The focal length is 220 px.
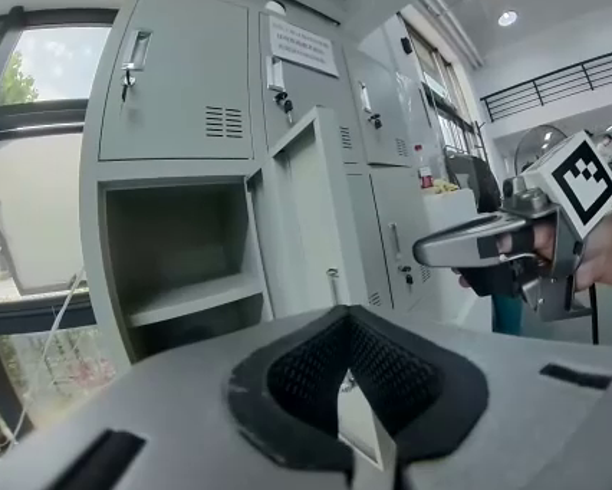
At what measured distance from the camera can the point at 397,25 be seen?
1.64 metres

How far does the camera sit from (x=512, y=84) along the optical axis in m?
3.11

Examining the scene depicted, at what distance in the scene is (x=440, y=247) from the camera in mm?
167

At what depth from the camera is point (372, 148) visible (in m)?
0.57

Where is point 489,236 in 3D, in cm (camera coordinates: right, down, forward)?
(14.7, -0.1, 14.0)

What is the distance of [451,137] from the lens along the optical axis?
2.82 meters

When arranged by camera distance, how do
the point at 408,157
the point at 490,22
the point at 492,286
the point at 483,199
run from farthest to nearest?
the point at 490,22
the point at 483,199
the point at 408,157
the point at 492,286

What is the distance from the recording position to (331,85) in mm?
489

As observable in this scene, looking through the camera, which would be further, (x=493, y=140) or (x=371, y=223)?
(x=493, y=140)

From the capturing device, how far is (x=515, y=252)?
0.438 feet

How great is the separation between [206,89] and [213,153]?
0.13 meters

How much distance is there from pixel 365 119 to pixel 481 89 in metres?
6.86

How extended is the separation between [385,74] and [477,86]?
21.785 ft

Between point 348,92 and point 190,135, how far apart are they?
45.6 centimetres

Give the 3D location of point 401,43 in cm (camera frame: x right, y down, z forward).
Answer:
(101.0, -224.2, 162.5)

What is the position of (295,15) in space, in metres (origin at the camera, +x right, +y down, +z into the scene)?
(-0.138, -1.425, 0.916)

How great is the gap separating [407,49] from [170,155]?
2.71 m

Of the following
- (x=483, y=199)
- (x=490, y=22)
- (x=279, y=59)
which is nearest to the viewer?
(x=279, y=59)

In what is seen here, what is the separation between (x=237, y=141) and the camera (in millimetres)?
372

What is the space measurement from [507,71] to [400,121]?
682.2 cm

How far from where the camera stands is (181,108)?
314mm

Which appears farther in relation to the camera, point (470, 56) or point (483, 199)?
point (470, 56)

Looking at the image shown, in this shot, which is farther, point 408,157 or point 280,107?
point 408,157
